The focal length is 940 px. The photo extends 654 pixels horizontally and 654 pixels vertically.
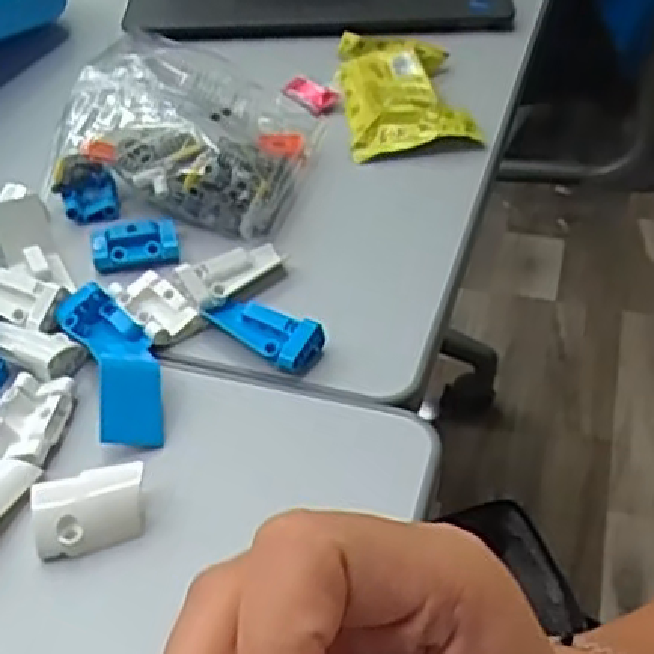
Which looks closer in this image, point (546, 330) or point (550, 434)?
point (550, 434)

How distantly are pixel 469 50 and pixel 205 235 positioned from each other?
0.331 meters

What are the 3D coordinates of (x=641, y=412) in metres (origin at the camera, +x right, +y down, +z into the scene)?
(0.425, 0.116, 1.303)

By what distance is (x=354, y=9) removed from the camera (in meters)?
0.781

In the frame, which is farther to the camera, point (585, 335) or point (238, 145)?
point (585, 335)

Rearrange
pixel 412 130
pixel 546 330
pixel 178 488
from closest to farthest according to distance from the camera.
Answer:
pixel 178 488 → pixel 412 130 → pixel 546 330

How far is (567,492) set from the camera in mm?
1218

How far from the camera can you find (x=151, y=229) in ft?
1.810

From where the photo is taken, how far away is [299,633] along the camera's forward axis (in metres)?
0.158

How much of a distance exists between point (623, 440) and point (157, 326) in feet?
3.071

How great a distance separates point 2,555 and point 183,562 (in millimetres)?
76

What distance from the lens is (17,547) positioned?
0.391 m

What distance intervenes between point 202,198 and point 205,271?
0.057 meters

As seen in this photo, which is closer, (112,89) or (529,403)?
(112,89)

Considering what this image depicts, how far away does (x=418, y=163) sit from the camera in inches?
24.58

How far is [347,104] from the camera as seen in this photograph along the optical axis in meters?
0.673

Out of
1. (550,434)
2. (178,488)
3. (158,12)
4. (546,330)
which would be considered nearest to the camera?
(178,488)

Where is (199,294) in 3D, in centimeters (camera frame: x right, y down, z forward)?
(-6.9, -1.8, 50.7)

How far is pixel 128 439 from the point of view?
1.426 feet

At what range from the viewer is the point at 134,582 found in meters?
0.390

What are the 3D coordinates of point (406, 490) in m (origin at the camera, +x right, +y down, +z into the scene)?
(0.036, 0.075, 0.432)

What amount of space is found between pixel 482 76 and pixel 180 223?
1.166ft

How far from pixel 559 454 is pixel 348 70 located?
728 mm
